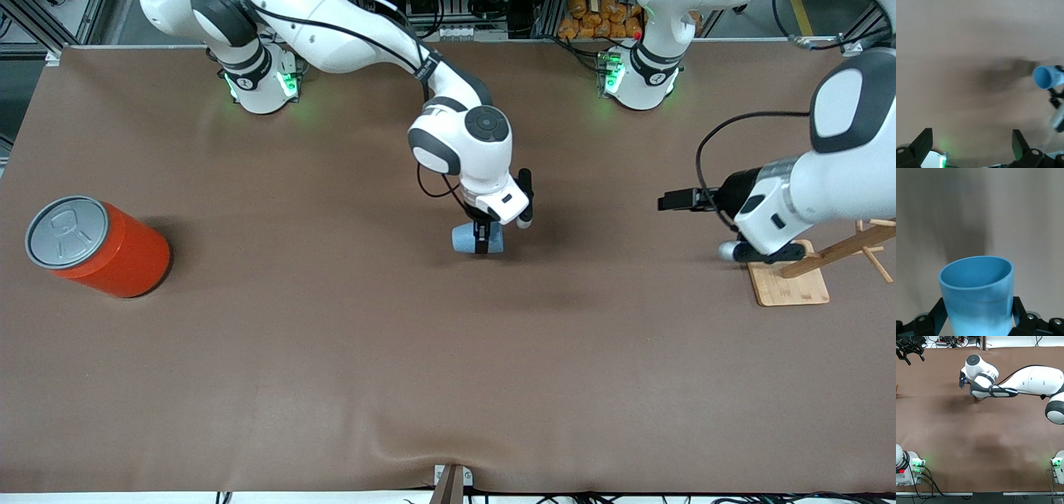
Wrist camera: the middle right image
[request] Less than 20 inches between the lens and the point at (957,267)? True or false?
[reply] True
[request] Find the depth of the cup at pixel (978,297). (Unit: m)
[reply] It's roughly 0.116 metres from the lens.
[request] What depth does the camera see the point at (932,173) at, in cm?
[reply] It's about 22.6 centimetres away.
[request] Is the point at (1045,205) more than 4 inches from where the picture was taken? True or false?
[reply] True
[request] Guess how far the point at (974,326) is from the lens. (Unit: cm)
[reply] Around 12.6 centimetres.
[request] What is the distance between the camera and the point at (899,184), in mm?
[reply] The camera is 226 millimetres from the point at (899,184).
